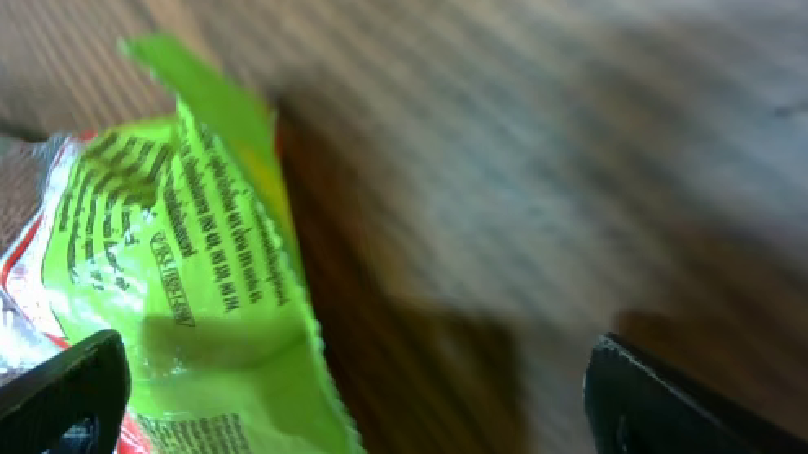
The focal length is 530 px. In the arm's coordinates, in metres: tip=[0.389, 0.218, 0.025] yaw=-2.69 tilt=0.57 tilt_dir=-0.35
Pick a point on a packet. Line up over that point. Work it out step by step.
Packet: at (67, 236)
Going straight down, the gripper lands at: (412, 308)
Gap right in the image: about -0.065 m
Gap up in the image: about 0.018 m
Image right, in the arm's axes = (cos(yaw), sin(yaw)) = (cos(-2.69), sin(-2.69)) = (-0.900, -0.436)
Image up, in the arm's axes = (-sin(yaw), cos(yaw)) = (0.436, -0.900)
Move = gap right * image right + gap up * image up = -0.065 * (-0.900, -0.436) + 0.018 * (0.436, -0.900) = (0.066, 0.012) m
Target = tip + move = (0.389, 0.218) + (0.066, 0.012) = (0.455, 0.230) m
Length of the move = sqrt(0.066^2 + 0.012^2) = 0.067 m
Lined up before the move (within 0.02 m)? 0.067 >= 0.02, so no
